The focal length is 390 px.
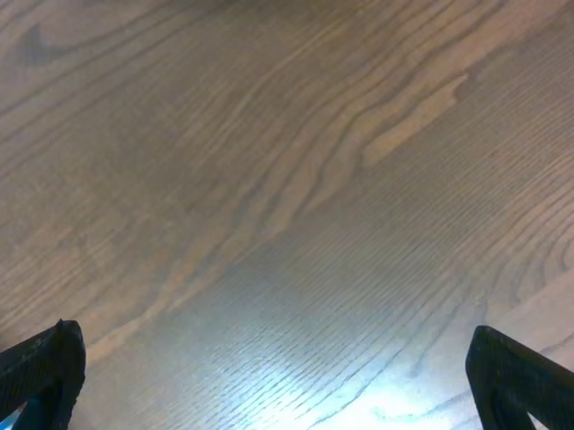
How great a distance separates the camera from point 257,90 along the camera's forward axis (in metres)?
0.351

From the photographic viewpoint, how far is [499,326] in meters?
0.359

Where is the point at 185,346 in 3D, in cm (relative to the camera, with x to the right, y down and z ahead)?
(-9.4, 12.3, 35.8)

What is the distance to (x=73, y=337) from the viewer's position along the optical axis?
0.090 meters

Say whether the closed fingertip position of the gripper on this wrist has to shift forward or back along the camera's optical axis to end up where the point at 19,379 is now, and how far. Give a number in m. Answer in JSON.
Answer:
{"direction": "back", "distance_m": 0.024}

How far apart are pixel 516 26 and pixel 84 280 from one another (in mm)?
457

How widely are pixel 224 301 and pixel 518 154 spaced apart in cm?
29.9

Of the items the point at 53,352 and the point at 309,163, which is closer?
the point at 53,352

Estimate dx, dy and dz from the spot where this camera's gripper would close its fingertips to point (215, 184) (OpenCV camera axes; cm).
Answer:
(-6.2, -6.2, 25.8)

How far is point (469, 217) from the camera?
1.167ft

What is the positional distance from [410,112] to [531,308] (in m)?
0.210

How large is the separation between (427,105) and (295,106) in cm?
11.8

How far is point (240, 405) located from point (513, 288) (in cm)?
27.3

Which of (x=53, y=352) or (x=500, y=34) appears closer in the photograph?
(x=53, y=352)

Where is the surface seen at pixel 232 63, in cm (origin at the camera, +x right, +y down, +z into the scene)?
(-5.0, -13.7, 35.0)

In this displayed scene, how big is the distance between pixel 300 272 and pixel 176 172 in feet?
0.480

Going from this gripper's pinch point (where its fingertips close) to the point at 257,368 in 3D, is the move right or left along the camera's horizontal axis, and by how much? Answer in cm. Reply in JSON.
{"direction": "left", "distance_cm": 2.4}

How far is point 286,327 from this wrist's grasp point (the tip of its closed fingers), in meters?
0.272

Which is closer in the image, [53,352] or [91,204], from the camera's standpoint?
[53,352]

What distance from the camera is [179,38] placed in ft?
1.144

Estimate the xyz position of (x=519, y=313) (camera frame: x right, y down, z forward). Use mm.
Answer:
(212, 90, 359)

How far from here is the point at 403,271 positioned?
0.357 meters

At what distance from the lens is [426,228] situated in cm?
35.6

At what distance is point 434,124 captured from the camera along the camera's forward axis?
35.2 cm

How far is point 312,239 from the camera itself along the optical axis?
35.5 centimetres
